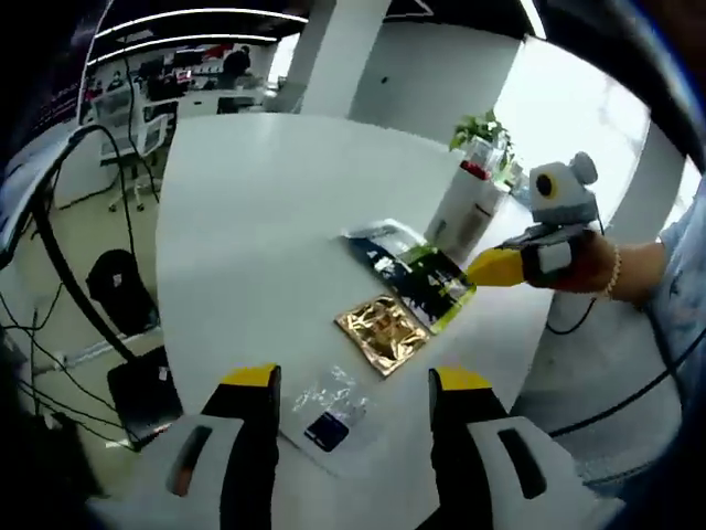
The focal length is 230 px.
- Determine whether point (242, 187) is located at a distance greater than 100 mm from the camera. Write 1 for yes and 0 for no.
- 1
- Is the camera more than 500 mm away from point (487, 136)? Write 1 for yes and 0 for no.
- 1
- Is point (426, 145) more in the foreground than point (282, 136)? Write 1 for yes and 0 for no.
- 0
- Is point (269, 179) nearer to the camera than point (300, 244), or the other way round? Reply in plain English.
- Point (300, 244), by the look of it.
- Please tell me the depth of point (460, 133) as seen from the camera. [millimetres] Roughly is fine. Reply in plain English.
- Close to 1084 mm.
